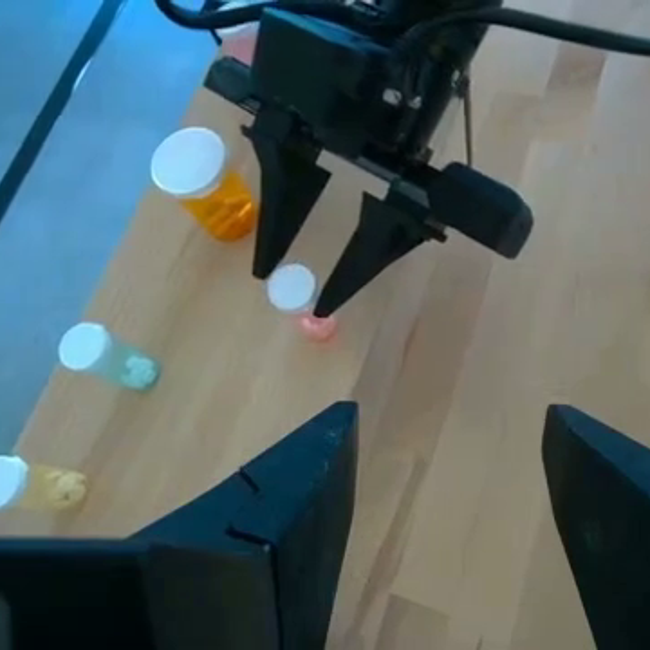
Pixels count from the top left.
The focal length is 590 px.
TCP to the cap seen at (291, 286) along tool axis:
8 inches
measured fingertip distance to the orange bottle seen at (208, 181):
11 inches
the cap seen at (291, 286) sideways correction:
left 3 inches
